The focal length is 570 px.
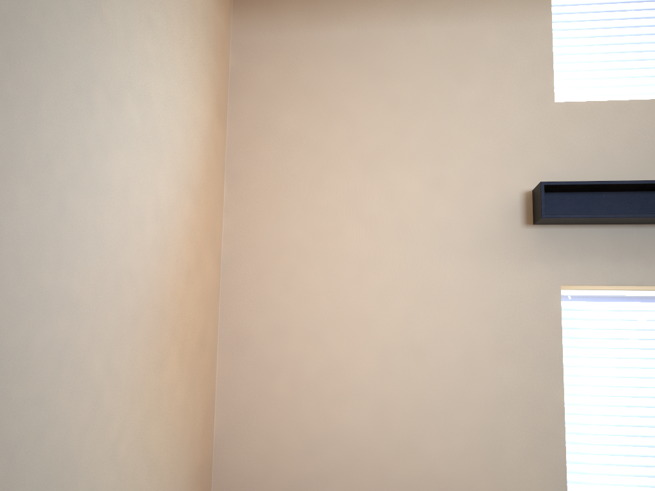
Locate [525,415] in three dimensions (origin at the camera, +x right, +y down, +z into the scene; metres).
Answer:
(1.16, 0.90, 3.31)

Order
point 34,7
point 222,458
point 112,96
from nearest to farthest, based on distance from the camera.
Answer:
point 34,7
point 112,96
point 222,458

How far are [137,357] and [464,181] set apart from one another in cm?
218

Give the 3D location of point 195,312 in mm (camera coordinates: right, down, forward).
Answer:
(-742, 295, 3186)

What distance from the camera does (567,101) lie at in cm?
387

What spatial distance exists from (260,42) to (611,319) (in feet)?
9.61

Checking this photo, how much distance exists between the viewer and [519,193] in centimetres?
347

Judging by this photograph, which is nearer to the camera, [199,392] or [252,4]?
[199,392]

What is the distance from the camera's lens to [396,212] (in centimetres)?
355

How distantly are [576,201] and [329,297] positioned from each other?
1600mm

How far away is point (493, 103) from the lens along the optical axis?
140 inches

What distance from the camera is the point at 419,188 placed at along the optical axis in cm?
355

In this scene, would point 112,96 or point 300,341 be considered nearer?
point 112,96

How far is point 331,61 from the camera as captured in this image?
3.73 metres

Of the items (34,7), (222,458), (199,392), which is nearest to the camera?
(34,7)

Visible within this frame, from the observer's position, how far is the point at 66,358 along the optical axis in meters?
1.94

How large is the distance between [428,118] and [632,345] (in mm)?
1943

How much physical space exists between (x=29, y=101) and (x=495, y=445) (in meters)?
2.92

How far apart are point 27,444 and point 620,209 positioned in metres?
3.23

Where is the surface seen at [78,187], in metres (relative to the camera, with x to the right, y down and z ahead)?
(-0.89, -0.26, 2.02)

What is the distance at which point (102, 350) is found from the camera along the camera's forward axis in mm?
2186

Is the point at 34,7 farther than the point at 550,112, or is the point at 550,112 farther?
the point at 550,112

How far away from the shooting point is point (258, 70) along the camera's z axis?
3.79 metres
